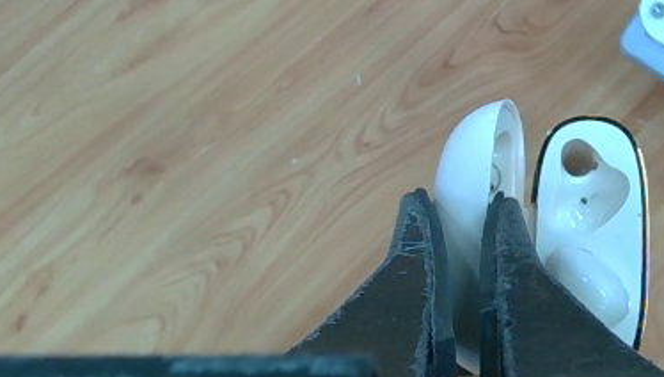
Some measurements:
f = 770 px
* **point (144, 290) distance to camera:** 48.8 centimeters.
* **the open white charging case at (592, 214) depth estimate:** 14.8 centimeters.
